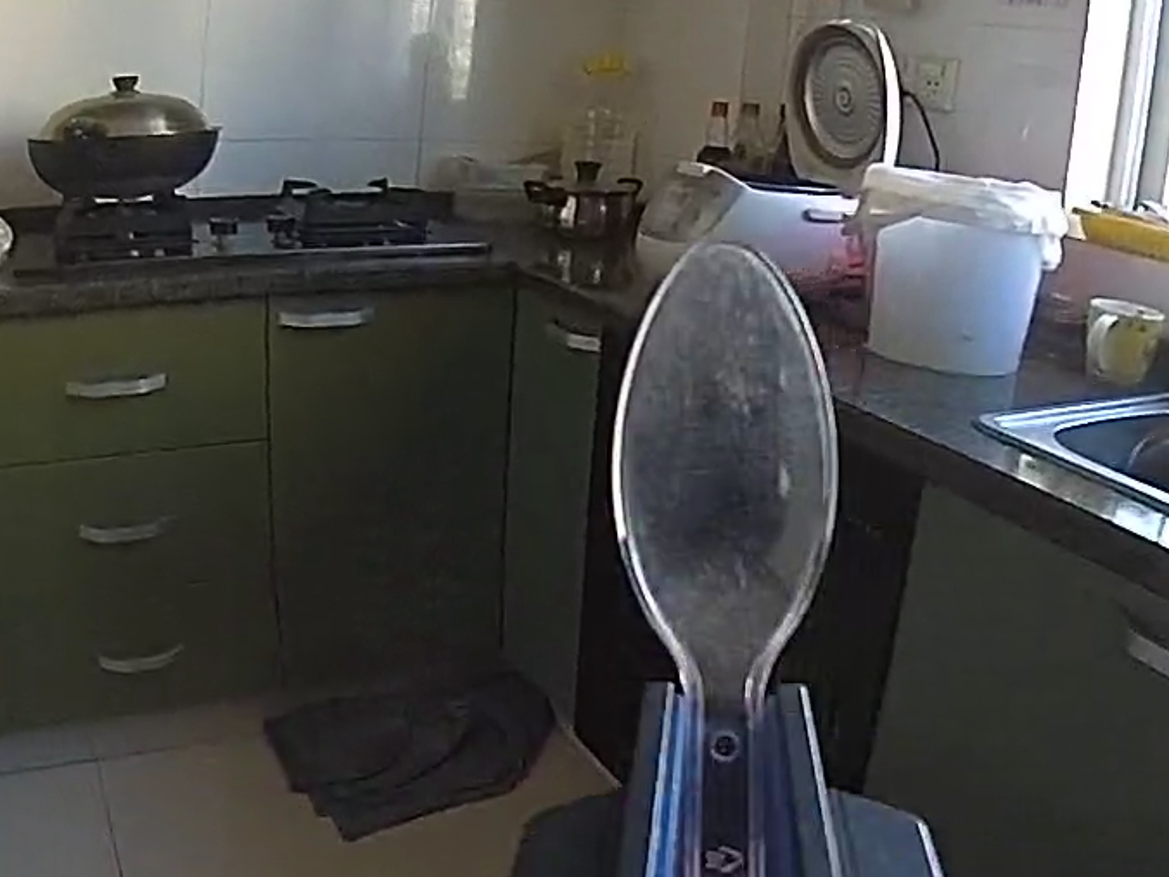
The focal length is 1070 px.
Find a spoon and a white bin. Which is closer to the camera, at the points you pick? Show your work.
Spoon: pixel (723, 424), depth ~ 12.7 cm
White bin: pixel (964, 251), depth ~ 114.6 cm
Comparison: 12.7 < 114.6
Answer: spoon
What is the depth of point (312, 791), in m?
1.531
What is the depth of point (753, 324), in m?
0.129
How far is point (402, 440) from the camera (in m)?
1.610
